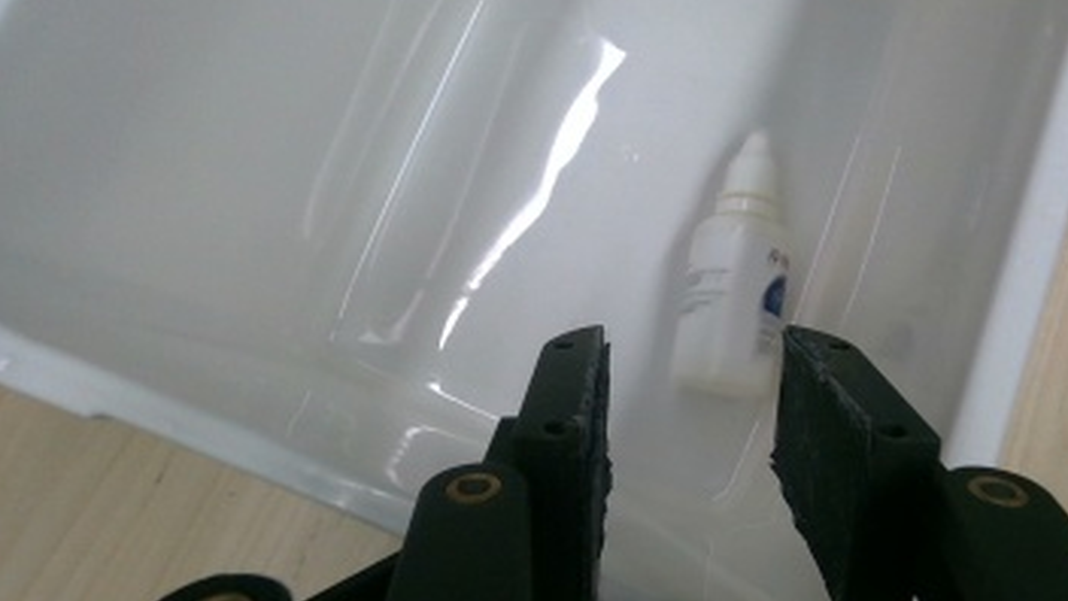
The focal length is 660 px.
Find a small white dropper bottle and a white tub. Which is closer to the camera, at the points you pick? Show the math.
Small white dropper bottle: at (732, 283), depth ≈ 21.4 cm
White tub: at (1042, 259), depth ≈ 9.8 cm
Compare the depths: 9.8 < 21.4
Closer to the camera: white tub
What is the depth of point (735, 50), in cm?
24.4
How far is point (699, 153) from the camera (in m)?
0.238
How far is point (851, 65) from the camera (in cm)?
24.2
